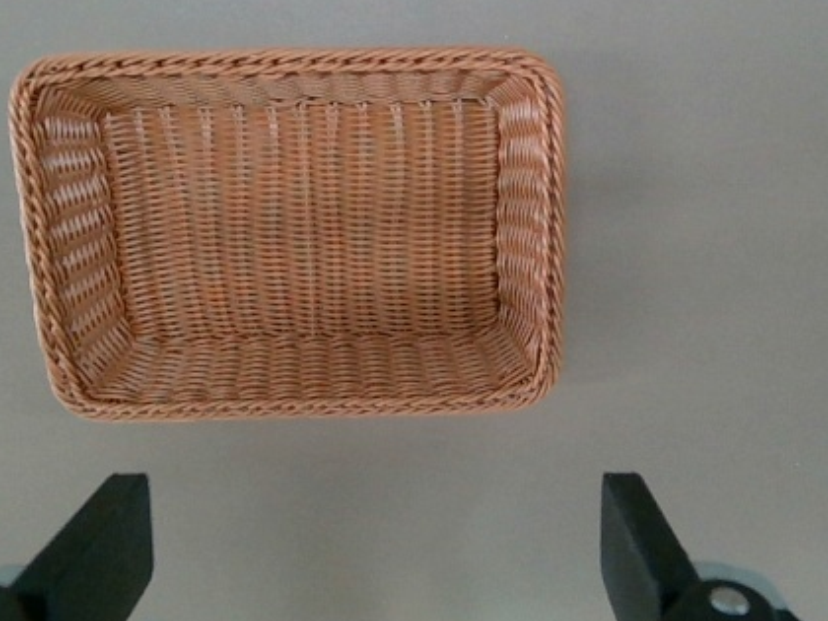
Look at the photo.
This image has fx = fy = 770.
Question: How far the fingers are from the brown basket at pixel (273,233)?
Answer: 397 mm

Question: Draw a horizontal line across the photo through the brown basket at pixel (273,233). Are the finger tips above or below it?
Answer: below

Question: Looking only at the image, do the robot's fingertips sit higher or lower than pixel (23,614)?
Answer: higher

